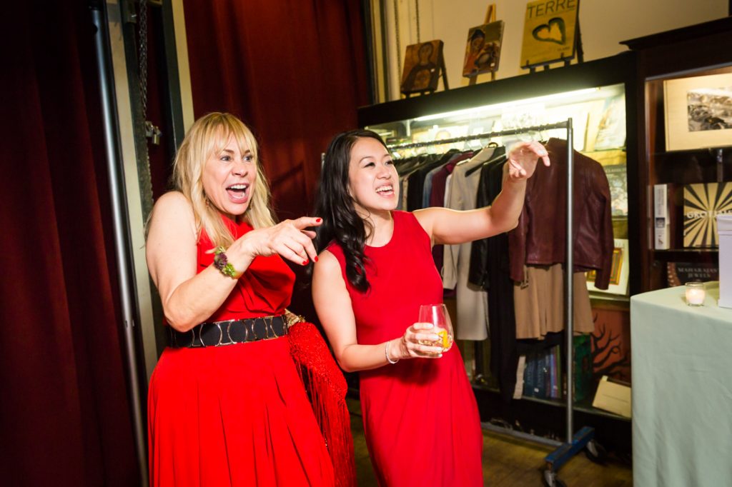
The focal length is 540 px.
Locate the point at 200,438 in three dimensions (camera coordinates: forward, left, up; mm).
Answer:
(1372, 417, -491)

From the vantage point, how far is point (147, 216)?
1.93m

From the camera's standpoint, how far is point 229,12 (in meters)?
3.20

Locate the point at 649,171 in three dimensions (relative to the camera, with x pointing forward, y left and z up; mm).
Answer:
(2688, -1399, 358)

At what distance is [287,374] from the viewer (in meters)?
1.49

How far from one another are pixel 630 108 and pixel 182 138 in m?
2.12

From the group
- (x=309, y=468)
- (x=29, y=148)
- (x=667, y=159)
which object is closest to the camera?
(x=309, y=468)

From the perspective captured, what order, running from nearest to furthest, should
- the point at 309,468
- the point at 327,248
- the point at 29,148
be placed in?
the point at 309,468, the point at 327,248, the point at 29,148

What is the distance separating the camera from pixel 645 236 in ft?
8.80

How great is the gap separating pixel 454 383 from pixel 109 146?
4.26 feet

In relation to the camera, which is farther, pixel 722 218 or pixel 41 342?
pixel 41 342

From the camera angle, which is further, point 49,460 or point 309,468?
point 49,460

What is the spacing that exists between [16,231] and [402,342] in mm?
1614

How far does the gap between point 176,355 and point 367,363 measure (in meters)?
0.51

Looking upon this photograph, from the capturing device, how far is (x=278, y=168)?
3.51 meters

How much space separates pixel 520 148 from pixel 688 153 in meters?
1.64

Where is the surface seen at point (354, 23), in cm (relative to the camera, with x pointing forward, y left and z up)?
(409, 9, 165)

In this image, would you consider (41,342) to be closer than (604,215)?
Yes

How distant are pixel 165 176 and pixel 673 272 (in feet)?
8.49

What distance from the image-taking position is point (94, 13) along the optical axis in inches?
64.9

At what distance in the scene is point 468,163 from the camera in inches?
121

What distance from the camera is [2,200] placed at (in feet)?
6.72

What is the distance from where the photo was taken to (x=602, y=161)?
3145 mm
